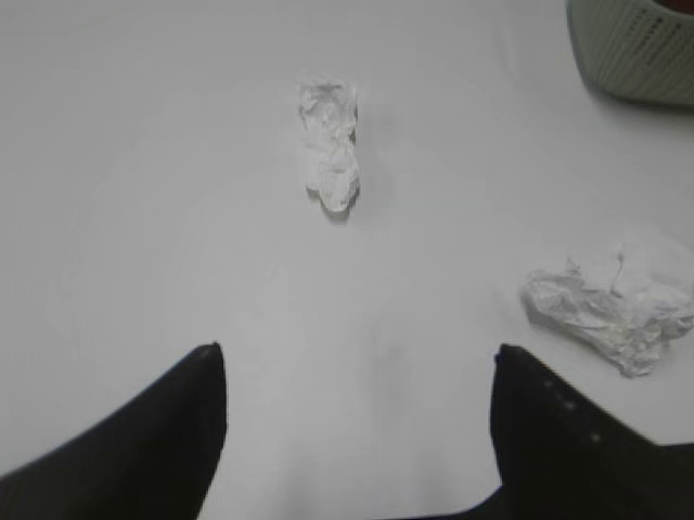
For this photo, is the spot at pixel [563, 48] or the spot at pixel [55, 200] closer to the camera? The spot at pixel [55, 200]
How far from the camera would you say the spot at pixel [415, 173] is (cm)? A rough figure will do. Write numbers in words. Thirty-eight centimetres
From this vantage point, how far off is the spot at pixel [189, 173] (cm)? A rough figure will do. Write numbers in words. Thirty-seven centimetres
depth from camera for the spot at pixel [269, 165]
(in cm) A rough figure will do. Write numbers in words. Thirty-seven centimetres
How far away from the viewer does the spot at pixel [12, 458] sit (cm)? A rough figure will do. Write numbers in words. Twenty-nine centimetres
